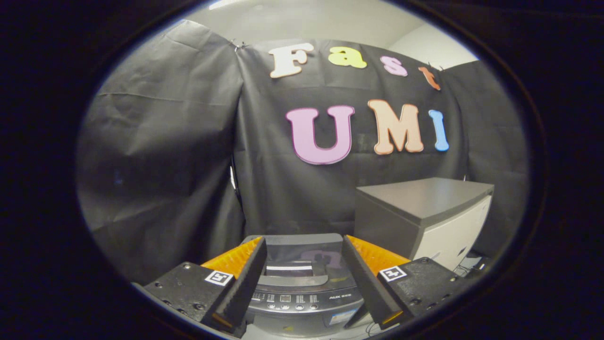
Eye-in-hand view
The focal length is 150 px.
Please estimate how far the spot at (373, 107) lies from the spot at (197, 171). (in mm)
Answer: 687 millimetres
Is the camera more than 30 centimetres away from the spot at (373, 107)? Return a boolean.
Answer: true
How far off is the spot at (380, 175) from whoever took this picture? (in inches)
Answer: 21.7 inches
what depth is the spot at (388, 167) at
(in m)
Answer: 0.545 metres
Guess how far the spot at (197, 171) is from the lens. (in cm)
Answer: 41.0 centimetres
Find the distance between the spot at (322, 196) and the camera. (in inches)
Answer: 22.2 inches
